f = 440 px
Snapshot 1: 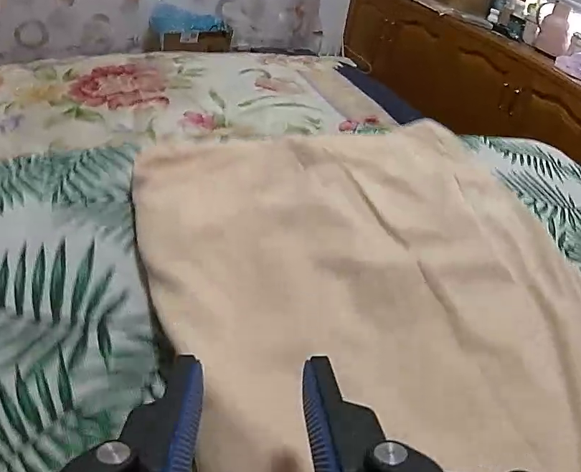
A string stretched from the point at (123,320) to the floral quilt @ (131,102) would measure 0.913 metres.
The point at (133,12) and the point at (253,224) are 1.828 metres apart.
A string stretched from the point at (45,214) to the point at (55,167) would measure 0.050 metres.
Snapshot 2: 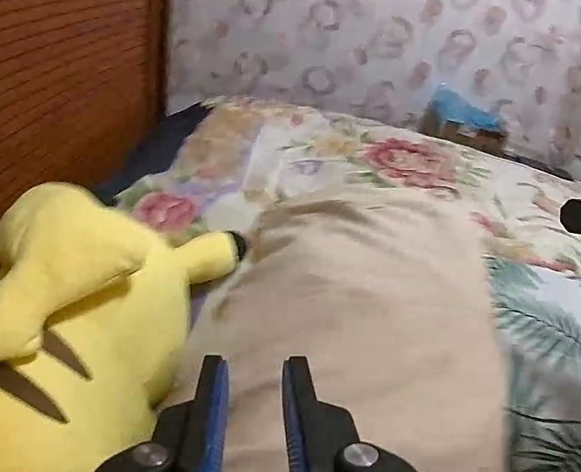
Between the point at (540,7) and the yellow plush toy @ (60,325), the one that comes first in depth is the yellow plush toy @ (60,325).
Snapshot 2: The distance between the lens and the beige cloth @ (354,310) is 0.224 metres.
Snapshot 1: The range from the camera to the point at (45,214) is 0.224 metres.
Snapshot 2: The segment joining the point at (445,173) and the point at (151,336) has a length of 0.968 metres.
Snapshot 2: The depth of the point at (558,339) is 0.268 metres.
